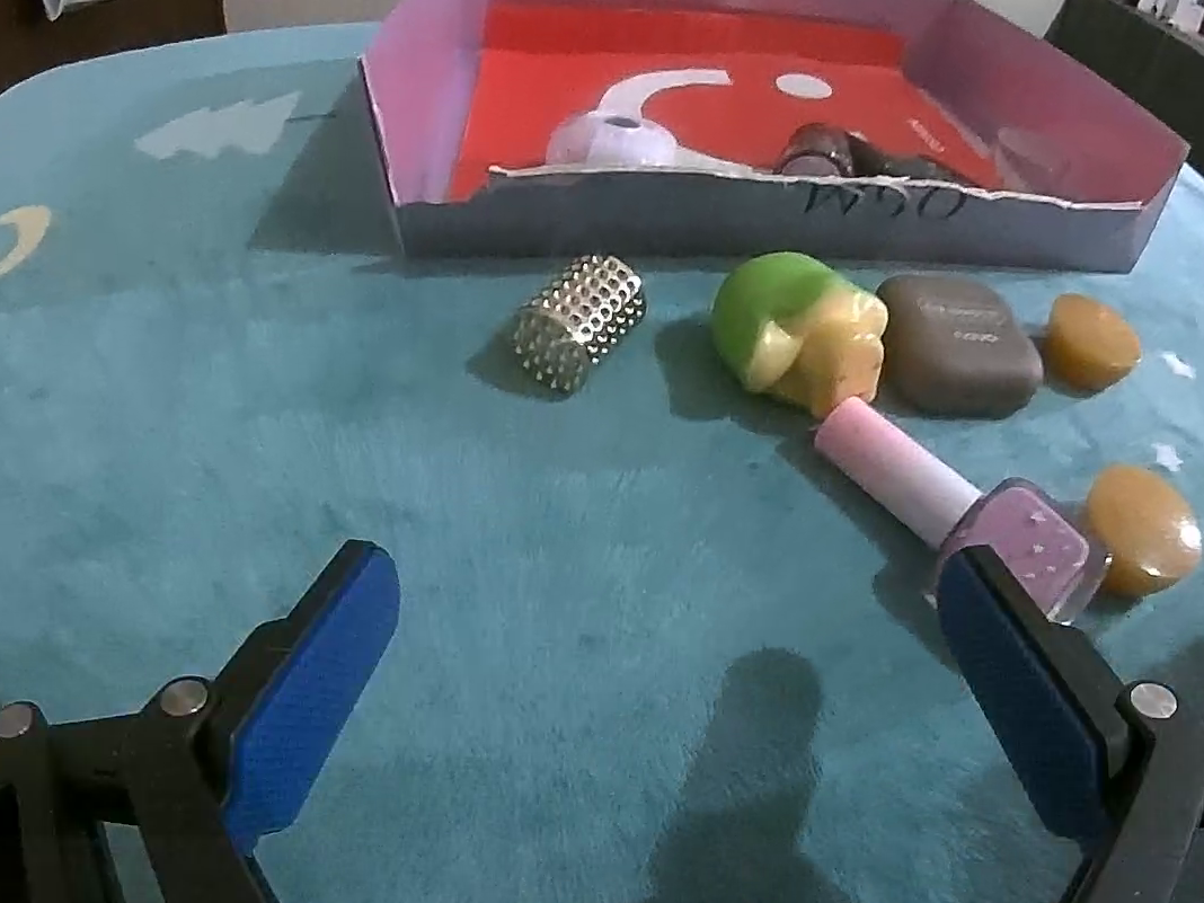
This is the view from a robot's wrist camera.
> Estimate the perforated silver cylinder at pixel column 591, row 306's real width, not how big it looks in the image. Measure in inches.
Approx. 0.9 inches
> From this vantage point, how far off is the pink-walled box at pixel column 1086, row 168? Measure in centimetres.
Approx. 29.2 centimetres
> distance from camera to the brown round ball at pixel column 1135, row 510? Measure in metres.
Approx. 0.145 metres
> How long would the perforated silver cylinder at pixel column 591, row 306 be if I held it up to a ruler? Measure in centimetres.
Approx. 3.8 centimetres
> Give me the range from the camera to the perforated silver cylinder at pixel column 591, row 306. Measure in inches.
Approx. 6.8 inches
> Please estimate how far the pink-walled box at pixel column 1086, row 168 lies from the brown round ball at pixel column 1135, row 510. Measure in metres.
Approx. 0.217 metres
